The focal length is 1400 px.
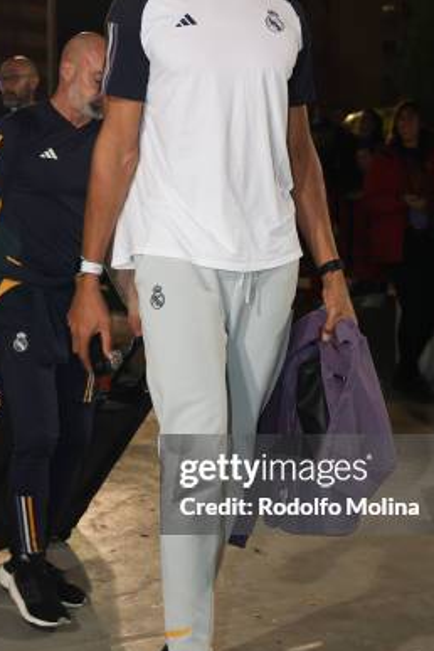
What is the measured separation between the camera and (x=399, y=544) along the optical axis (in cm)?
541

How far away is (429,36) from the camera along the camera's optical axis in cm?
1025

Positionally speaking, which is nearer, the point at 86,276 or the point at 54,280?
the point at 86,276

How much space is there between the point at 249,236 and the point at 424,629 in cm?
156

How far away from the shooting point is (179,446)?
342 centimetres

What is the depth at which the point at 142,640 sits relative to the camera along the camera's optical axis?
4.25m

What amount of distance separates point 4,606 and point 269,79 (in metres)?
2.09

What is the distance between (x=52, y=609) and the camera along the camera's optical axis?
14.4ft

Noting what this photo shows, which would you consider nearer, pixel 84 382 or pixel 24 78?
pixel 84 382

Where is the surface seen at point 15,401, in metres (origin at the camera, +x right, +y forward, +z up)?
(-0.65, 4.52, -0.24)

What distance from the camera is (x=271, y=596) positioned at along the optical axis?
4.72 m

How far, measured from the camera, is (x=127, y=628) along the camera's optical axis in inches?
172

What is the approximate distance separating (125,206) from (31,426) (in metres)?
1.19

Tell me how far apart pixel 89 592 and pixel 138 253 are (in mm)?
1712

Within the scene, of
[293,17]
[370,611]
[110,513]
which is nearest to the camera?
[293,17]

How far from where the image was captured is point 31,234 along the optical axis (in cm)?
461

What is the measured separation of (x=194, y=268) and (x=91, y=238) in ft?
1.10

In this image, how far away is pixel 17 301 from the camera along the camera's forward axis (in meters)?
4.57

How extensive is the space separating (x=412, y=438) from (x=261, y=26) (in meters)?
4.48

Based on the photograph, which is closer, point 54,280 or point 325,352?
point 325,352

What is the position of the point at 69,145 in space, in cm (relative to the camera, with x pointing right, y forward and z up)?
(-49, 465, 60)

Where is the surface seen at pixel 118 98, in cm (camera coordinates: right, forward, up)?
(-24, 347, 56)

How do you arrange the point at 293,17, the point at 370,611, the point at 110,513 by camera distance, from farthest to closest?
the point at 110,513 → the point at 370,611 → the point at 293,17
